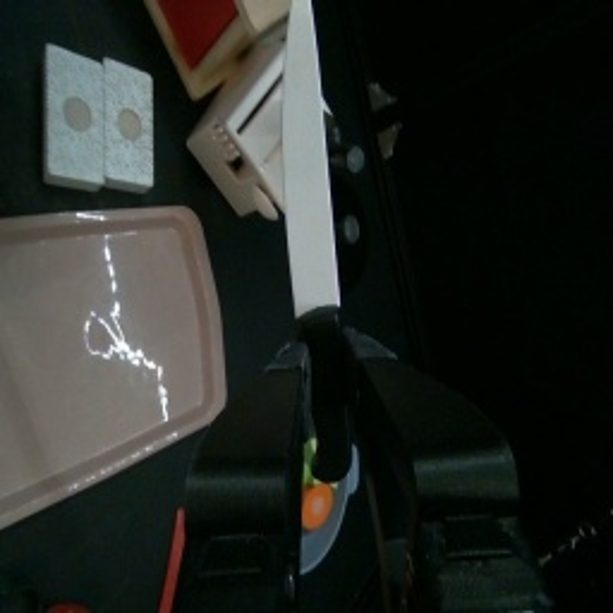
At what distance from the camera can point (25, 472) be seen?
0.26 metres

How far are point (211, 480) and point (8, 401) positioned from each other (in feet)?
0.87

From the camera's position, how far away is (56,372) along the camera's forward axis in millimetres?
277

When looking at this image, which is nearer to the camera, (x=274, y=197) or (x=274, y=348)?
(x=274, y=197)

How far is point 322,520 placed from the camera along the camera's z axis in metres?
0.39

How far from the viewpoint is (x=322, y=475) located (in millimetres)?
131

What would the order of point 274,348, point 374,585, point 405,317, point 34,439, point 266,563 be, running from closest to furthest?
1. point 266,563
2. point 34,439
3. point 274,348
4. point 374,585
5. point 405,317

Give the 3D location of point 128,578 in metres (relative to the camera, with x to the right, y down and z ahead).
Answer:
(-0.145, 0.164, 0.298)

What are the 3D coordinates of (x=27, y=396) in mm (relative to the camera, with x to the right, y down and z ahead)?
(-199, 49, 264)

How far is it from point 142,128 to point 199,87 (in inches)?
2.81

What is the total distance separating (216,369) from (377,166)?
35.0 cm

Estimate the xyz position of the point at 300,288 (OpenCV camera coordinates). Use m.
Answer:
(-0.003, -0.004, 0.122)

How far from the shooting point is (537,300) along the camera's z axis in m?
0.47

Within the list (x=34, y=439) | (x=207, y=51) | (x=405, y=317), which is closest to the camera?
(x=34, y=439)

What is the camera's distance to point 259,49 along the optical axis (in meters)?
0.32

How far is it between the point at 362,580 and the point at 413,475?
18.89 inches

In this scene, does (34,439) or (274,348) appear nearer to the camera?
(34,439)

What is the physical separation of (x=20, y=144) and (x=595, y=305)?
572 millimetres

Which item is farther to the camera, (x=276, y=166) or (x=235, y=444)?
(x=276, y=166)

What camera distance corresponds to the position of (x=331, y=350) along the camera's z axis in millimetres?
124

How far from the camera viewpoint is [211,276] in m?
0.35

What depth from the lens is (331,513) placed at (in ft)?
1.28

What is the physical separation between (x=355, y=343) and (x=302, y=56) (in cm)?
7.0
